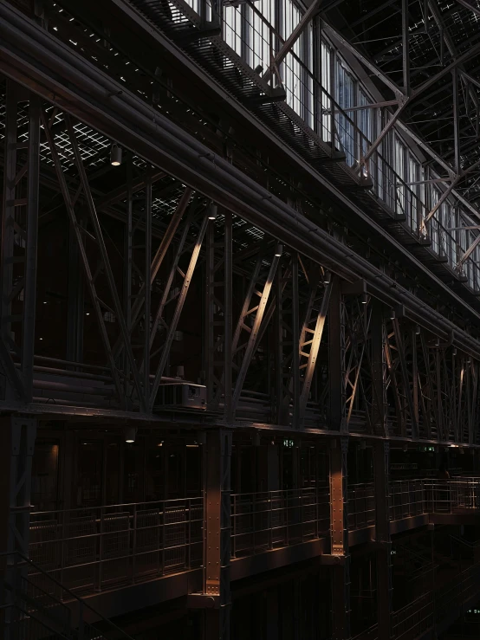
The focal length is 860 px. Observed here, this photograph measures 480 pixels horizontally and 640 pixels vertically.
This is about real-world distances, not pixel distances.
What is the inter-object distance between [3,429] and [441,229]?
3528 centimetres

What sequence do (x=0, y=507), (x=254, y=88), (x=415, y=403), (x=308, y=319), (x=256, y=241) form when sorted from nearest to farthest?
(x=0, y=507) → (x=254, y=88) → (x=308, y=319) → (x=256, y=241) → (x=415, y=403)

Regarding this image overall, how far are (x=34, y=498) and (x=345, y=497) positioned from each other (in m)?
10.6

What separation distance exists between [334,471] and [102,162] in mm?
12119

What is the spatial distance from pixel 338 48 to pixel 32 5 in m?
18.4

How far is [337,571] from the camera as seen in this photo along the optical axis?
26.5 m

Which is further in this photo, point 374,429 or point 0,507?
point 374,429

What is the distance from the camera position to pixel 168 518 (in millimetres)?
20750

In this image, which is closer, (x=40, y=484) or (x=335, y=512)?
(x=40, y=484)

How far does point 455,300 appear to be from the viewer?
45.6m

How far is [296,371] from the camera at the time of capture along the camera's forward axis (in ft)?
80.1

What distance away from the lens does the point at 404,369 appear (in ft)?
117

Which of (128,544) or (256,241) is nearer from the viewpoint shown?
(128,544)

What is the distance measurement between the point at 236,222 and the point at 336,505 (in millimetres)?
9859

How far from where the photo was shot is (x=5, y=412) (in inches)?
532

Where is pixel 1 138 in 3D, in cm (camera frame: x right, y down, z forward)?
(-545, -413, 1952)

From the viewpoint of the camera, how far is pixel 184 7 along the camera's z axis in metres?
16.7

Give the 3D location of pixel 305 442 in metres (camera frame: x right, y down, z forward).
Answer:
(2.84, 5.35, 37.16)

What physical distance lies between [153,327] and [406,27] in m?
17.5

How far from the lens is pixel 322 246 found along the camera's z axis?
25953 millimetres

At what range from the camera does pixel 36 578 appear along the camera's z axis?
47.2 ft

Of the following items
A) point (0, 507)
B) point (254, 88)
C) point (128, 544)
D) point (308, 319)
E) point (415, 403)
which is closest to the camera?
point (0, 507)

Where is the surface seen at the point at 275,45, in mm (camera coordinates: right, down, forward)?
(1053, -8041, 25031)
